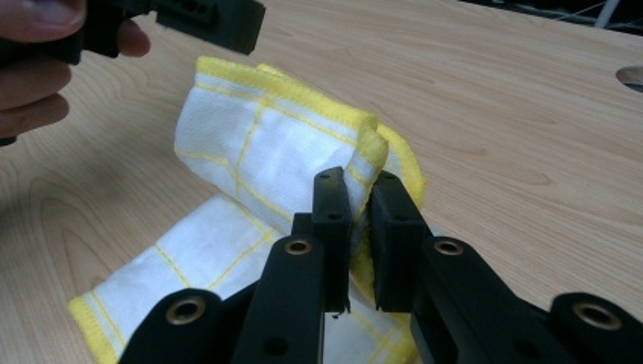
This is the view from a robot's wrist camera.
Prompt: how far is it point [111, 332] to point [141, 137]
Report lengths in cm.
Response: 16.3

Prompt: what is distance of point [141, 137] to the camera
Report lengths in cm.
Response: 26.3

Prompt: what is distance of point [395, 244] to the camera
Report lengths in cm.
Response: 7.1

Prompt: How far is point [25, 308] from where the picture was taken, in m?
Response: 0.169

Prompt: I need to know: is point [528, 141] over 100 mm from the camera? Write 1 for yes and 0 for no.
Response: 1

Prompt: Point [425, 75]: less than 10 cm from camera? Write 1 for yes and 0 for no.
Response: 0

